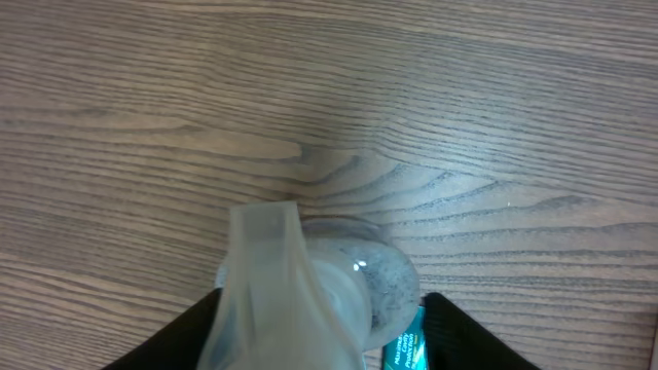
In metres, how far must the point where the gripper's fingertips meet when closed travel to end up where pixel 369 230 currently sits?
0.134

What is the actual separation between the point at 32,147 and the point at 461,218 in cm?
31.3

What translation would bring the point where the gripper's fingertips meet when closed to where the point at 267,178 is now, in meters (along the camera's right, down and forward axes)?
(-0.043, -0.039, 0.136)

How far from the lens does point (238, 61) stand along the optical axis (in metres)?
0.233

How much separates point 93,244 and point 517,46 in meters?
0.327

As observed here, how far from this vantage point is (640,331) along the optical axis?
0.212 m

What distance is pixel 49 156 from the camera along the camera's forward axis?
0.802ft

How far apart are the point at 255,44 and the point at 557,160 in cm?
21.8

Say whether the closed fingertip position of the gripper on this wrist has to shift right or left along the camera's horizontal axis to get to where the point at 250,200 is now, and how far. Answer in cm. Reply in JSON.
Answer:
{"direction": "left", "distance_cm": 5.5}

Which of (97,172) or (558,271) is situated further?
(97,172)

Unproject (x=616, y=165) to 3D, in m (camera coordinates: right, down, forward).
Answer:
(0.185, -0.013, 0.213)

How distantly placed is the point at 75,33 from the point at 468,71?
282mm

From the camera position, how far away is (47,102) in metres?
0.245

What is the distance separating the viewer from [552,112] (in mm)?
217

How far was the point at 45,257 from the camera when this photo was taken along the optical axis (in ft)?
0.802

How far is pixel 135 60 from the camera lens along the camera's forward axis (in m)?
0.239

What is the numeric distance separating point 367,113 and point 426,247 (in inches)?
3.86

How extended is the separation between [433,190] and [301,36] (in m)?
0.138

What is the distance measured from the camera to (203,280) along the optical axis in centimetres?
23.5

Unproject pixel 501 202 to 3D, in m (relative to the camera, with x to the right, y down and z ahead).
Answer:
(0.112, 0.011, 0.219)

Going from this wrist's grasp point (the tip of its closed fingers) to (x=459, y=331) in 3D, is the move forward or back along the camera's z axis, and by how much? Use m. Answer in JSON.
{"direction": "back", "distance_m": 0.025}

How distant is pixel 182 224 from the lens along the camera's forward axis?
9.30 inches

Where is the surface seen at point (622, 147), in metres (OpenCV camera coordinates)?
(0.188, -0.025, 0.213)

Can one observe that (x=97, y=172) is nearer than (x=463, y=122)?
No
